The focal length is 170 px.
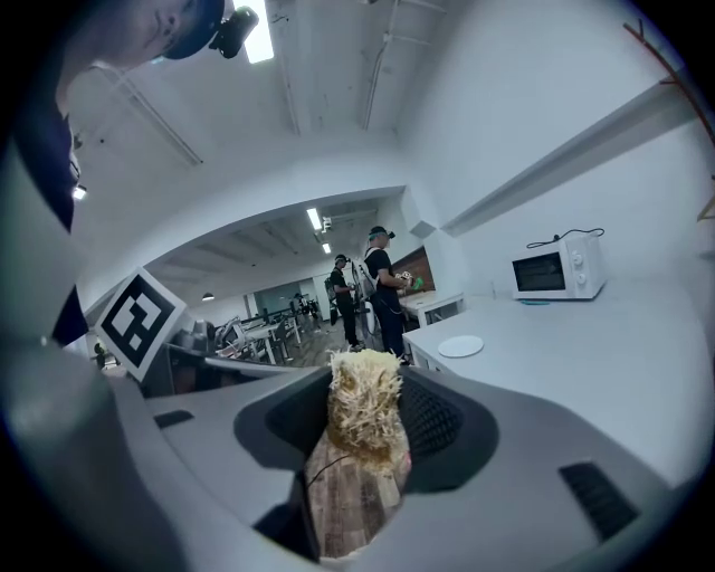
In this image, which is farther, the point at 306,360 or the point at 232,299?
the point at 232,299

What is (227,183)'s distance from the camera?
63.89 inches

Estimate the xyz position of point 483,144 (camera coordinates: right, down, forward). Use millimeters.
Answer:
(890, -1029, 865)

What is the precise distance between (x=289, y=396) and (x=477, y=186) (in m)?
1.625

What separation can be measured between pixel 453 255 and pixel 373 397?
1989 mm

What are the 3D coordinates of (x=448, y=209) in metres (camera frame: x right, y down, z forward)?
(0.878, -0.761, 1.529)

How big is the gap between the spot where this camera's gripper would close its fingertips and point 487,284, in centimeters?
138.3

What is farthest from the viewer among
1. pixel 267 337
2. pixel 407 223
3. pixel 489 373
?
pixel 267 337

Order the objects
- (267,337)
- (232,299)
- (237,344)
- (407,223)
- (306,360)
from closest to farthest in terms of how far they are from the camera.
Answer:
(237,344) < (407,223) < (267,337) < (306,360) < (232,299)

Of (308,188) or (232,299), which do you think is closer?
(308,188)

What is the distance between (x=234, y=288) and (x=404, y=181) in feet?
19.461

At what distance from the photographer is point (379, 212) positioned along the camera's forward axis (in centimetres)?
379.8

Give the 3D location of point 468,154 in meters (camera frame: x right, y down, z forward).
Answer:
(0.863, -1.052, 1.033)

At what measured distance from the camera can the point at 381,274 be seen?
1595mm

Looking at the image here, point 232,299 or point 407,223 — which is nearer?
point 407,223

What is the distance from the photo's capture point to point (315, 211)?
10.712 ft

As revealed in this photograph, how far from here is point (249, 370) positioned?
0.108 metres

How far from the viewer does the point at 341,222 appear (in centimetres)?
411.6

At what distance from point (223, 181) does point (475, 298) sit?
3139 millimetres

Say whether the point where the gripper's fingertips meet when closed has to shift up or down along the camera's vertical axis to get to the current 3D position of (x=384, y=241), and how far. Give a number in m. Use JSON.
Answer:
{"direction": "up", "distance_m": 0.512}

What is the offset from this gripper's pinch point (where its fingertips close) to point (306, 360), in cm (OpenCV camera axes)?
(-103.3, 137.2, 279.1)

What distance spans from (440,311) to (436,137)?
2.033 metres

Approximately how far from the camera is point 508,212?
99.6cm

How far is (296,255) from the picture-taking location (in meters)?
5.297

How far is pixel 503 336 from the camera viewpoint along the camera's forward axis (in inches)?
17.98

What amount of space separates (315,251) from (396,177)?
406.5 cm

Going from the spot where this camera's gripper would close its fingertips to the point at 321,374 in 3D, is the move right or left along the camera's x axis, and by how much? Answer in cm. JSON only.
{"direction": "left", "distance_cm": 1.8}
